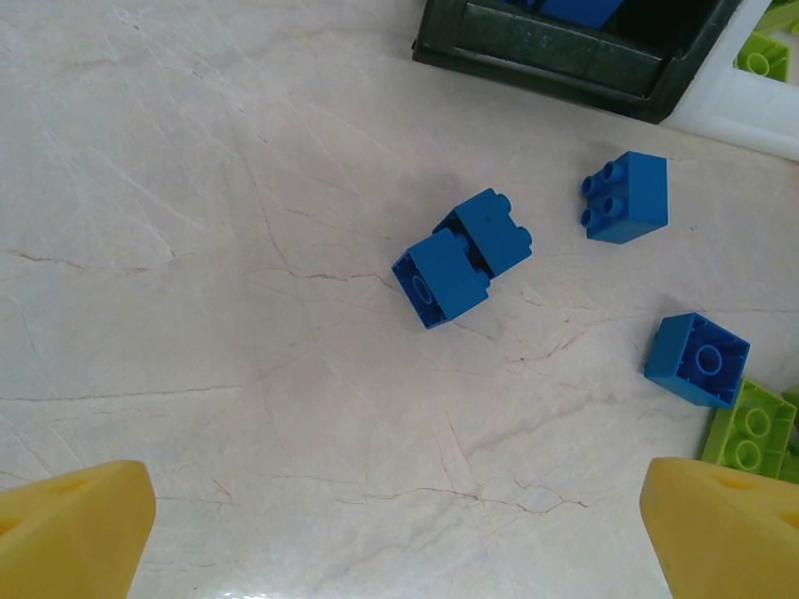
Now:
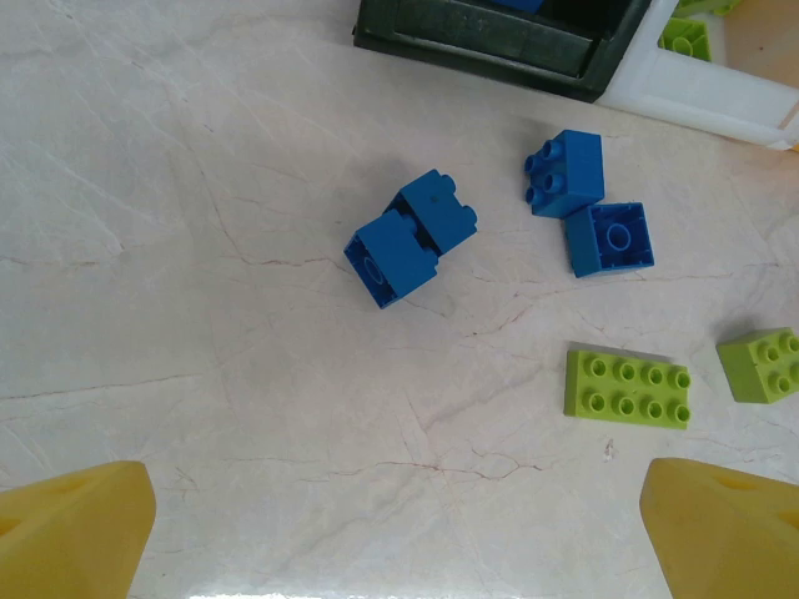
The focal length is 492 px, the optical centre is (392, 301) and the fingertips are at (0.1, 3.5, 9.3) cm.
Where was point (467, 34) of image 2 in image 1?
[530, 50]
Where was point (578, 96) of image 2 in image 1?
[642, 116]
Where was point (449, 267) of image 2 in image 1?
[499, 289]
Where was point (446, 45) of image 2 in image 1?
[507, 61]
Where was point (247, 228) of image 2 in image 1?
[296, 241]
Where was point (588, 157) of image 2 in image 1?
[652, 182]
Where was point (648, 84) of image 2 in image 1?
[719, 105]
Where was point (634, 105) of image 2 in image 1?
[702, 127]
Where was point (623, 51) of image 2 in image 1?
[695, 71]
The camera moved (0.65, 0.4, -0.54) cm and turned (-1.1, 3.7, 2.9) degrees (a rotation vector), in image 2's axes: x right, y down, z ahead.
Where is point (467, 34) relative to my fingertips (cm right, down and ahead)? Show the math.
Same point in image 1: (530, 50)
Lens distortion: small
Without the rotation = (530, 50) rotated by (1.1, -3.7, -2.9) degrees = (485, 36)
Shift in x = 485 - 467 = 18 px
Pixels from centre = 485 - 392 = 93 px
Depth = (focal length * move right - pixels from centre * move ahead) / shift = (492 * 0.65 - 93 * (-0.54)) / 18 = (319.8 - (-50.22)) / 18 = 370.02 / 18 = 20.6 cm
Right of the camera = (x - centre x) * depth / focal length = (467 - 392) * 20.6 / 492 = 3.1 cm
Down from the camera = (y - centre y) * depth / focal length = (34 - 301) * 20.6 / 492 = -11.2 cm
Offset = (right, down, depth) - fingertips = (3.1, -11.2, 20.6) - (0.1, 3.5, 9.3) = (3.0, -14.7, 11.3) cm
Between the fingers? no
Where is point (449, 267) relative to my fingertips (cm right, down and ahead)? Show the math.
Same point in image 1: (499, 289)
Lens distortion: small
Without the rotation = (499, 289) rotated by (1.1, -3.7, -2.9) degrees = (465, 275)
Shift in x = 465 - 449 = 16 px
Pixels from centre = 465 - 392 = 73 px
Depth = (focal length * move right - pixels from centre * move ahead) / shift = (492 * 0.65 - 73 * (-0.54)) / 16 = (319.8 - (-39.42)) / 16 = 359.22 / 16 = 22.5 cm
Right of the camera = (x - centre x) * depth / focal length = (449 - 392) * 22.5 / 492 = 2.6 cm
Down from the camera = (y - centre y) * depth / focal length = (267 - 301) * 22.5 / 492 = -1.6 cm
Offset = (right, down, depth) - fingertips = (2.6, -1.6, 22.5) - (0.1, 3.5, 9.3) = (2.5, -5.1, 13.2) cm
Between the fingers? no
